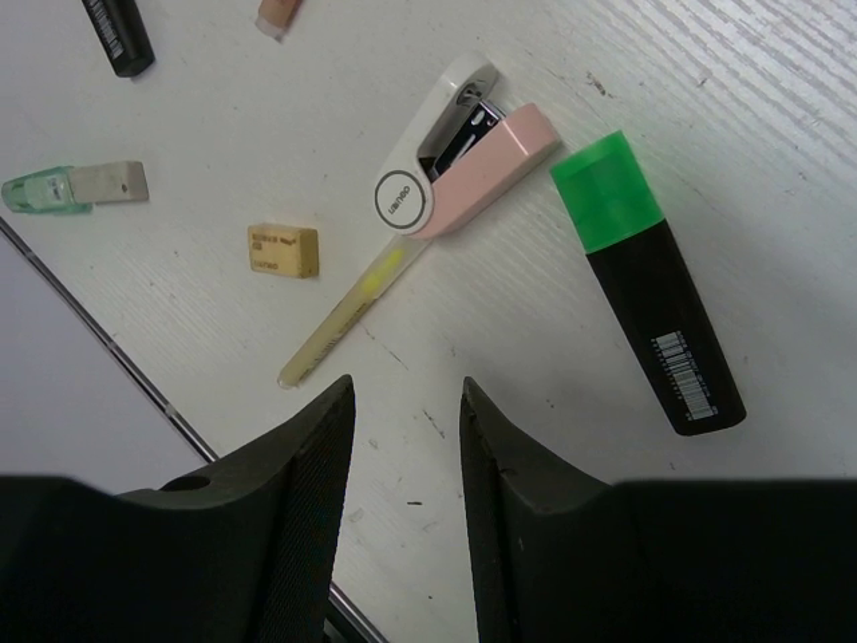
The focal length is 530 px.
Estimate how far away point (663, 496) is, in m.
0.033
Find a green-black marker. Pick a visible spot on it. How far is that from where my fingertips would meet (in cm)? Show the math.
Where the fingertips would meet: at (406, 388), depth ≈ 14.9 cm
Green-black marker: at (623, 228), depth ≈ 16.8 cm
Forward = object depth - fingertip depth = 16.8 - 14.9 = 1.9 cm
Right of the fingertips ≈ 6.9 cm
Down from the fingertips ≈ -4.9 cm
Total distance = √(forward² + right² + down²) = √(1.9² + 6.9² + (-4.9)²) = 8.7 cm
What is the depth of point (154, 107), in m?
0.272
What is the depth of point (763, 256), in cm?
16.5
